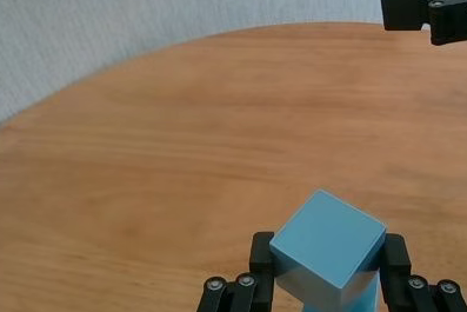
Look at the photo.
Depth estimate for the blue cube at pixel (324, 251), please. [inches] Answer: About 6.2 inches from the camera.
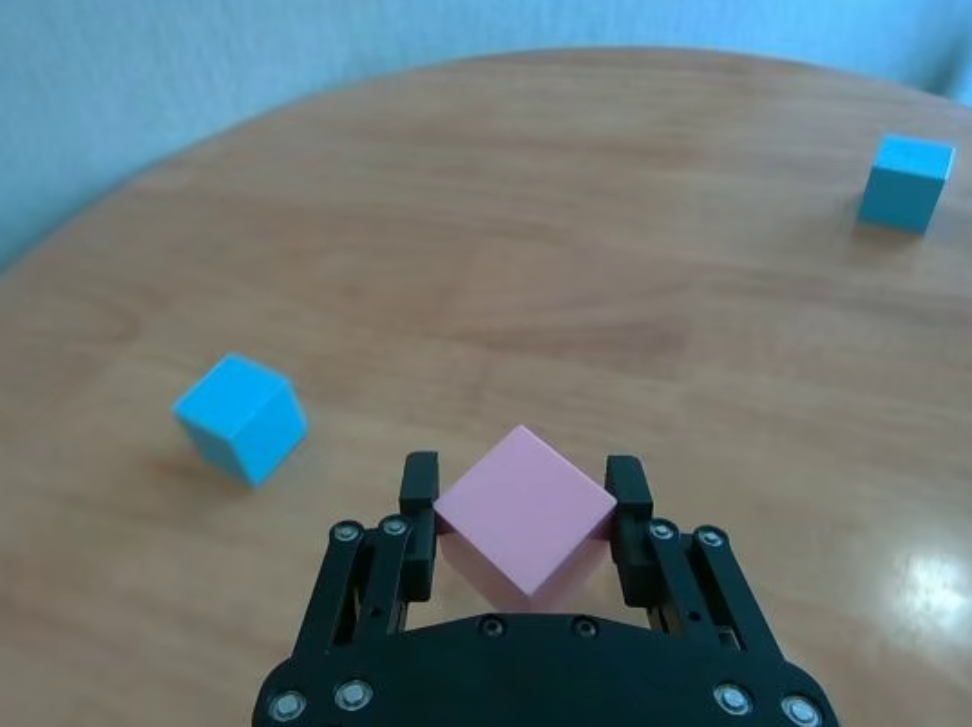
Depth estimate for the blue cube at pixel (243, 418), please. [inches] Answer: About 9.6 inches from the camera.
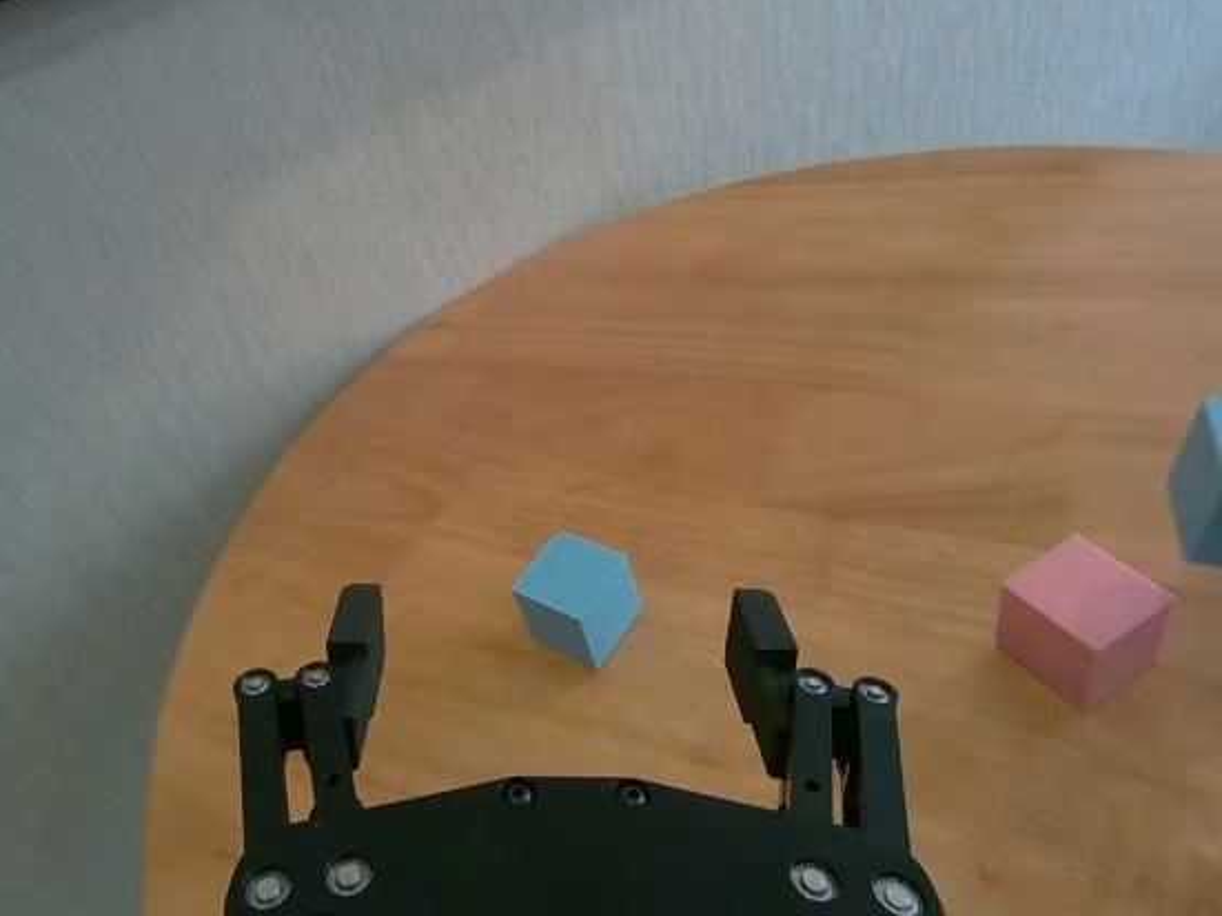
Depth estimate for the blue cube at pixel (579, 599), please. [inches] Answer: About 11.6 inches from the camera.
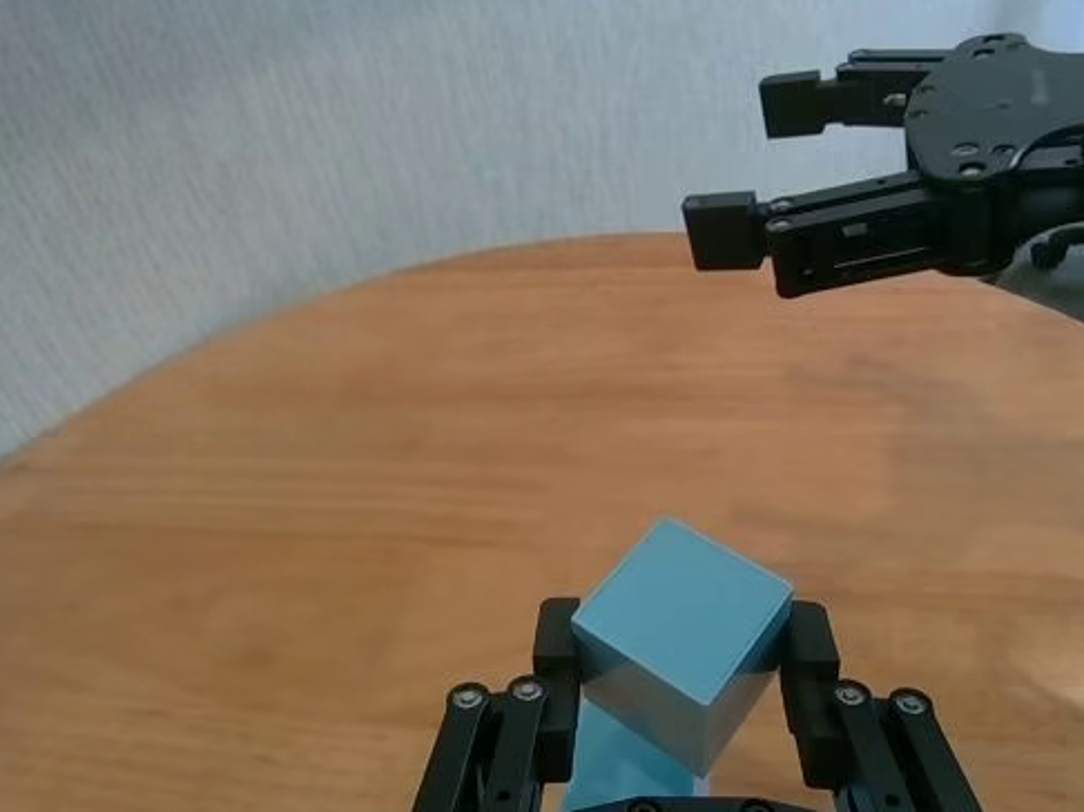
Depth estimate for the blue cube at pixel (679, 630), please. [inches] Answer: About 6.2 inches from the camera.
